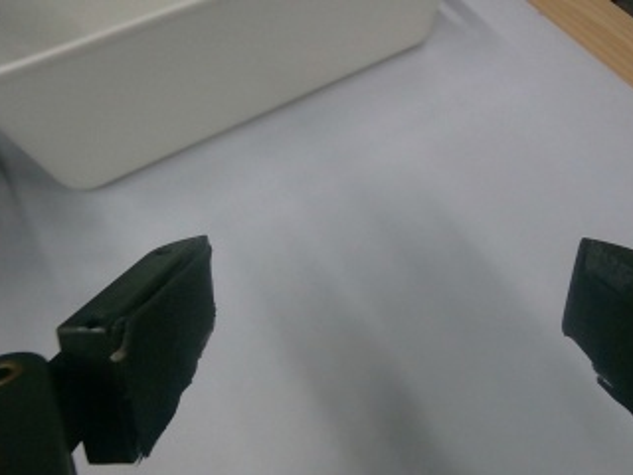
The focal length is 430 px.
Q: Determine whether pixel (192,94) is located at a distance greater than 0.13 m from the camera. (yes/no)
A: yes
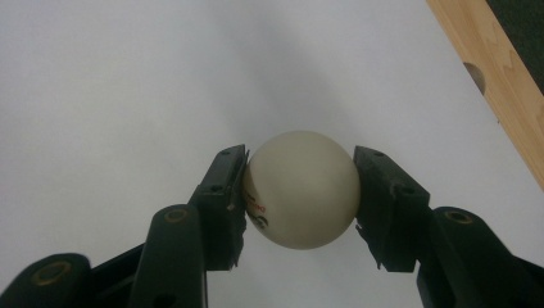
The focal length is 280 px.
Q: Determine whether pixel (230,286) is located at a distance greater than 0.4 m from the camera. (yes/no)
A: no
